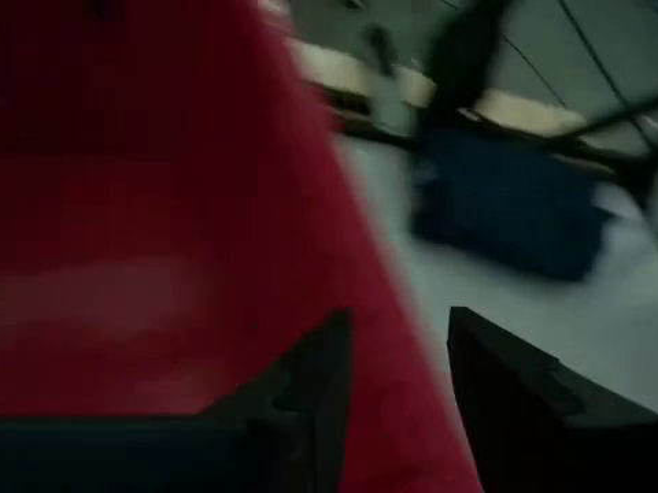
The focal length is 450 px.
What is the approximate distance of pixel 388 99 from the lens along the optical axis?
0.632 meters

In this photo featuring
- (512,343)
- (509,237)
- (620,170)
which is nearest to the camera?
(512,343)

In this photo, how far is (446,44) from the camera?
501mm

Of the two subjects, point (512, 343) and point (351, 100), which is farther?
point (351, 100)

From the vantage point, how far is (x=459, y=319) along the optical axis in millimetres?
95

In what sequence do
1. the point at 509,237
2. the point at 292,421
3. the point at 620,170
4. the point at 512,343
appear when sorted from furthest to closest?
the point at 620,170
the point at 509,237
the point at 512,343
the point at 292,421

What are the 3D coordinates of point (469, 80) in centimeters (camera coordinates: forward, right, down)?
(50.8, 16.5, -19.6)

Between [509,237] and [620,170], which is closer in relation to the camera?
[509,237]

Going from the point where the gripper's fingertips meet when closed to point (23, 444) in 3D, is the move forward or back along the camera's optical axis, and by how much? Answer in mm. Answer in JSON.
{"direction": "back", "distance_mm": 71}

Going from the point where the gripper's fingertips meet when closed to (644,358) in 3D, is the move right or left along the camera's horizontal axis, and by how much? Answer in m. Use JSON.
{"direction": "right", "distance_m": 0.363}

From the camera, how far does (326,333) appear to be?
0.087m

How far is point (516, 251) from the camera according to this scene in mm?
496

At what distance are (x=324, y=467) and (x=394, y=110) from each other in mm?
606

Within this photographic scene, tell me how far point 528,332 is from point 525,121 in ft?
1.212

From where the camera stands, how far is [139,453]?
0.036 m

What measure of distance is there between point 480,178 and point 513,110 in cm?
25.4

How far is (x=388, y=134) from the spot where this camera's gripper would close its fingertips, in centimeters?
52.1

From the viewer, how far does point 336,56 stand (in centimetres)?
67.3

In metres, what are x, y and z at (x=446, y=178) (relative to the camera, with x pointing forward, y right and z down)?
(0.508, 0.137, -0.079)

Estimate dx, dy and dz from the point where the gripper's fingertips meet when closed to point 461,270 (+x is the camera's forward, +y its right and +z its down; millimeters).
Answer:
(402, 135, 8)

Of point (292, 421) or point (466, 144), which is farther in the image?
point (466, 144)

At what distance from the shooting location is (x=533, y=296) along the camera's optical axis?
514 mm

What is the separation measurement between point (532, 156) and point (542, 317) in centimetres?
21.2

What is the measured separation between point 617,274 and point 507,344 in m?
0.611

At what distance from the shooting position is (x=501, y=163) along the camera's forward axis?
54.0 centimetres

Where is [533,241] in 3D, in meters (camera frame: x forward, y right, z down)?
(0.493, 0.237, -0.006)
